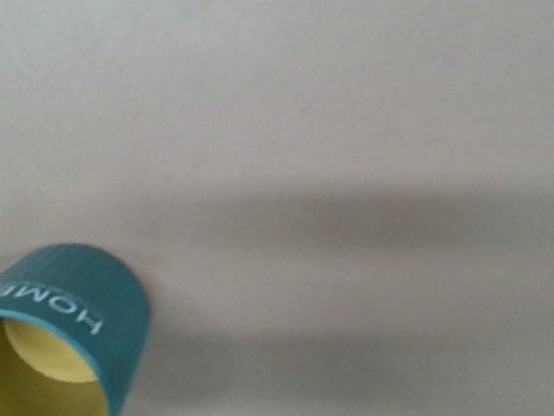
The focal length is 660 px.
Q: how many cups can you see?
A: just one
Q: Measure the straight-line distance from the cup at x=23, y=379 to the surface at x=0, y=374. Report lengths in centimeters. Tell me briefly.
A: Close to 1.3 cm.
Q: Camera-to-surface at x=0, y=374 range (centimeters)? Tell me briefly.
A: It's roughly 30.6 cm from the lens.
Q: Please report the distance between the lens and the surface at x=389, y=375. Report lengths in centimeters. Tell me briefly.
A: It's about 33.5 cm away.
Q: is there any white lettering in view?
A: yes, there is
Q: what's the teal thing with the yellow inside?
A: a cup
